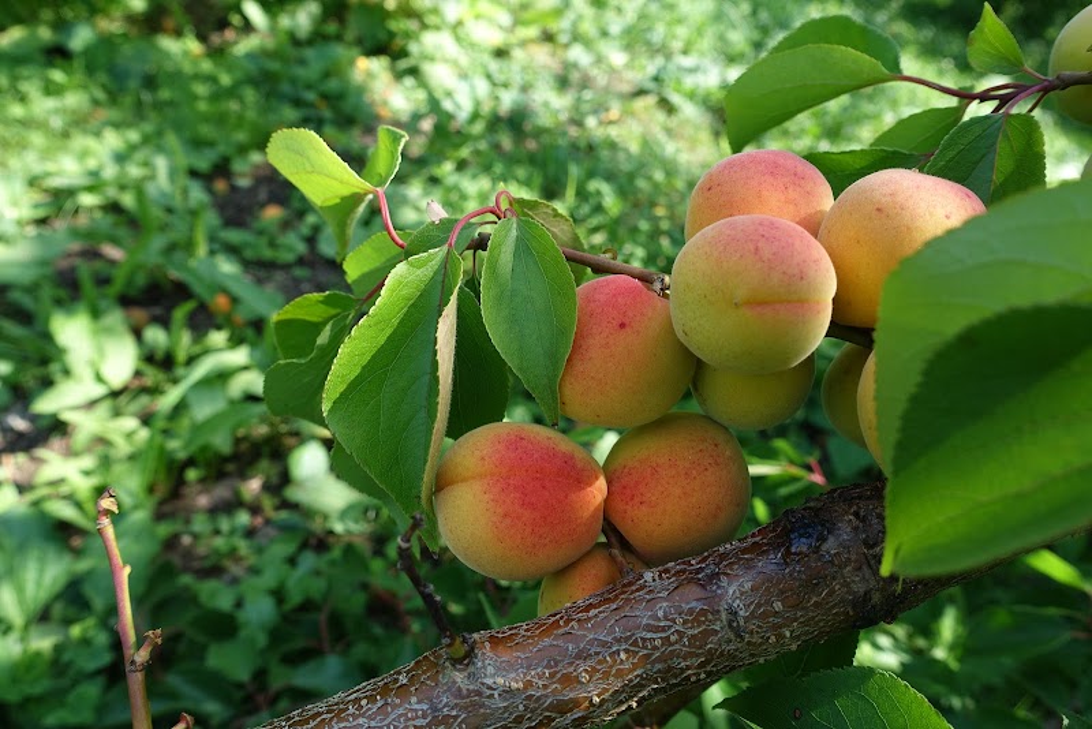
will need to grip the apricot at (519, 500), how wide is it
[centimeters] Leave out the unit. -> 4.6
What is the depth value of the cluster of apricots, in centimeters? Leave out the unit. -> 34.6
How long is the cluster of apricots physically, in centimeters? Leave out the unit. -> 16.0
